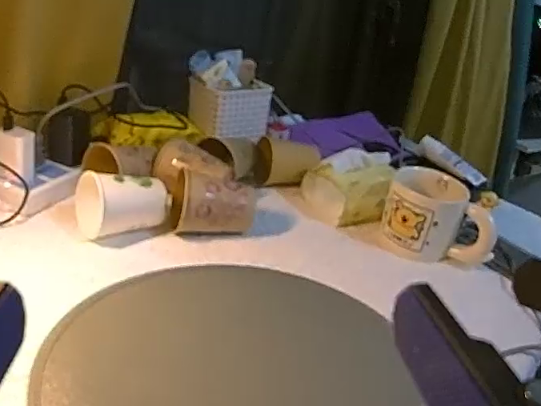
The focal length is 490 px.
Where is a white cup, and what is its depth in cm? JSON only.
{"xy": [121, 204], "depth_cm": 48.8}
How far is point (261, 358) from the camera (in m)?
0.36
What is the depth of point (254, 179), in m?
0.69
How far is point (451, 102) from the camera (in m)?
1.19
